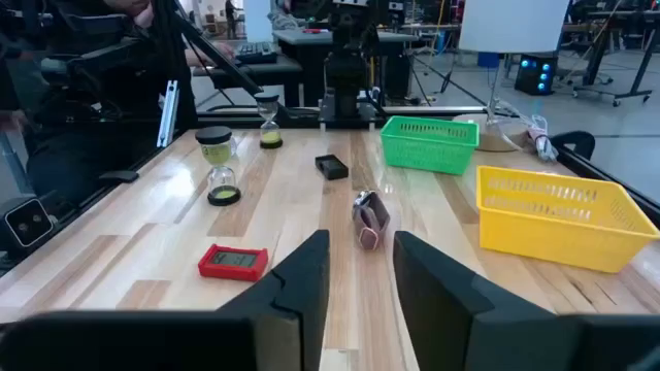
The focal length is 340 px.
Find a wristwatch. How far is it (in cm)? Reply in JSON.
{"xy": [369, 212], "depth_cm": 38.9}
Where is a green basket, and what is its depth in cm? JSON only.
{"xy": [431, 144], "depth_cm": 52.9}
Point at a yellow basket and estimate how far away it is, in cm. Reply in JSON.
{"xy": [594, 227], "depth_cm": 30.8}
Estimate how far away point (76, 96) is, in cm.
75.1
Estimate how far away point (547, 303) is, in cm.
30.2
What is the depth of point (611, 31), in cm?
404.5
